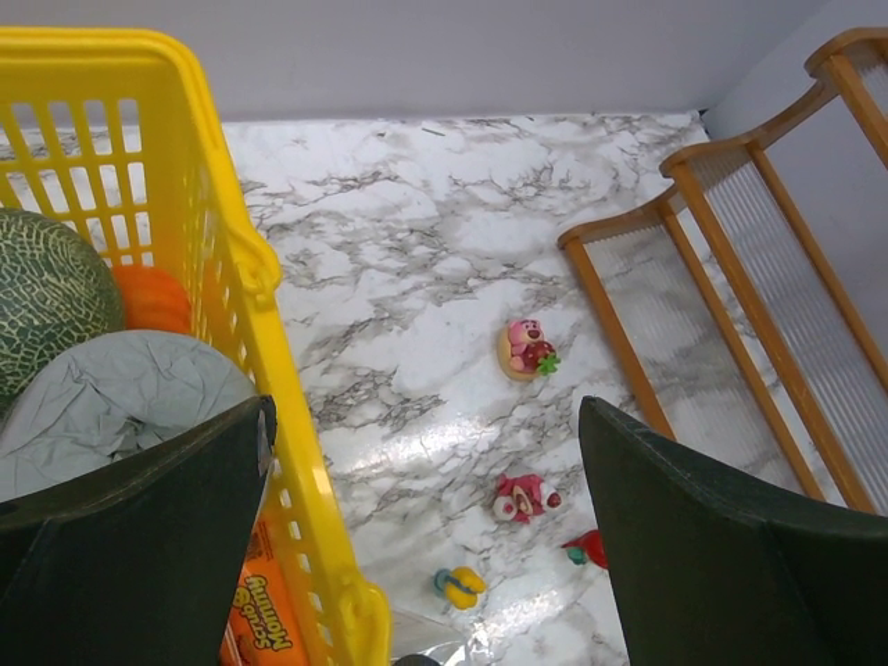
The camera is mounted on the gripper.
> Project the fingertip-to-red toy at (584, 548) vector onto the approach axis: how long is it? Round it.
about 9 cm
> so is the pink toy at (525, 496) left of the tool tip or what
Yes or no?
no
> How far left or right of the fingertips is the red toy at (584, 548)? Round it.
right by 13 cm
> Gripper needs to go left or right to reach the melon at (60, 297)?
left
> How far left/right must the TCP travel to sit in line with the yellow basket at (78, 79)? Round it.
left by 18 cm
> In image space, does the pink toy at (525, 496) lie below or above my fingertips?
below
